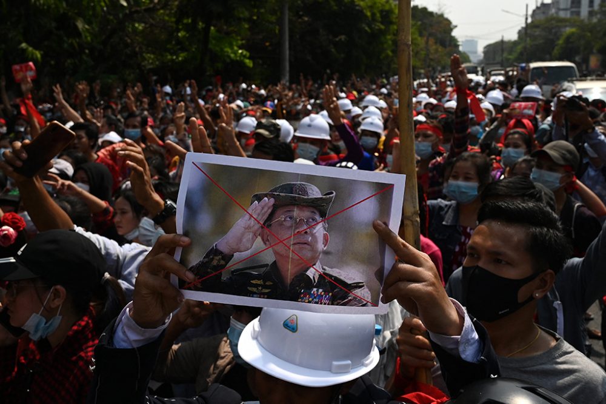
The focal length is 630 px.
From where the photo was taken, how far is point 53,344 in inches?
105

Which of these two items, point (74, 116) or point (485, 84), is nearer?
point (74, 116)

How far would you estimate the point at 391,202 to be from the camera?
161 cm

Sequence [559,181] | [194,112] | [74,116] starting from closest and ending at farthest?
[559,181], [74,116], [194,112]

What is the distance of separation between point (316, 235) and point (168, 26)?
27116 millimetres

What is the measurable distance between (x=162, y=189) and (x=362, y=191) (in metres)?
3.21

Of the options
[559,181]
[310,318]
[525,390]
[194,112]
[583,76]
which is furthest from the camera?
[583,76]

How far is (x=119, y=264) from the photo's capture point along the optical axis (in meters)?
3.48

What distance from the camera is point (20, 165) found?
3.23m

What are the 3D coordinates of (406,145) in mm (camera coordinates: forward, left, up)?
(1977, -329, 180)

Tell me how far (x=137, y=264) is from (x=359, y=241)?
211 centimetres

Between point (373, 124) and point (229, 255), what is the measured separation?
673cm

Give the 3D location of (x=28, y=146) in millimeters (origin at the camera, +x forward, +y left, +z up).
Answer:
(3145, 1379, 277)

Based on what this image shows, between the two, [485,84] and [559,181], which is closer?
[559,181]

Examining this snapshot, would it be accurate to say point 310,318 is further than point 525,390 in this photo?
Yes

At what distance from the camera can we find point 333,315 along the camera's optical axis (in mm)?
1845

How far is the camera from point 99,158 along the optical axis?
685cm

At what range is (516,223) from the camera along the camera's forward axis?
2.58 metres

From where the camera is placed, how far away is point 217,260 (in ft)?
5.41

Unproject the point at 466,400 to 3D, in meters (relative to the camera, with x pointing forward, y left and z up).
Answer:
(1.54, -0.41, -0.49)

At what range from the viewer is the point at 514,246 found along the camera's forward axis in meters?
2.53

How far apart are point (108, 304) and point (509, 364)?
1749 millimetres

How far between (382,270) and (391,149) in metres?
5.43
